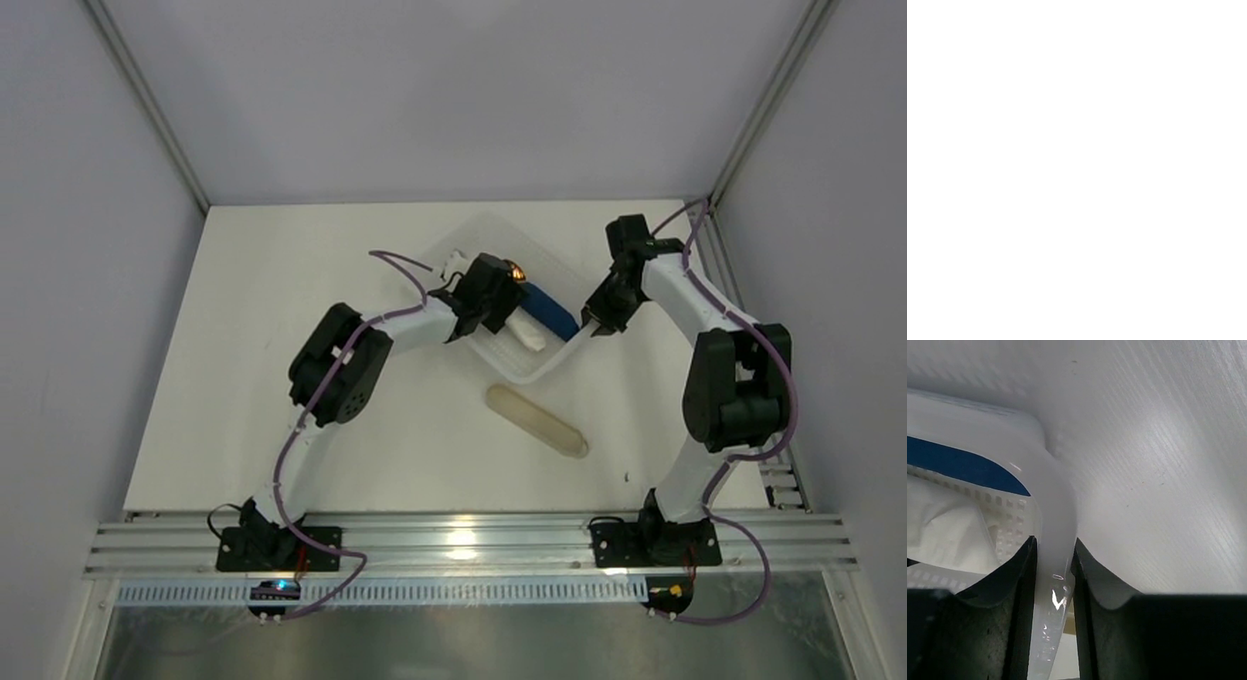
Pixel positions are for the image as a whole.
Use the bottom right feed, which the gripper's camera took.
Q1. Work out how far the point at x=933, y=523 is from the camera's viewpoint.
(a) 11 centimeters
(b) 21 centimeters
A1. b

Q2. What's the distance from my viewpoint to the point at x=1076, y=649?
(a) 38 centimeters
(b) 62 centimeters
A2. a

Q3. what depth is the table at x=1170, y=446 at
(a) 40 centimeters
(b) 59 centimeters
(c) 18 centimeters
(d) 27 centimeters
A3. c

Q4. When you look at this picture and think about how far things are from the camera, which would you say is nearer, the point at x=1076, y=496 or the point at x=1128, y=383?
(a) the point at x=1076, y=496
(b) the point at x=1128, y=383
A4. b

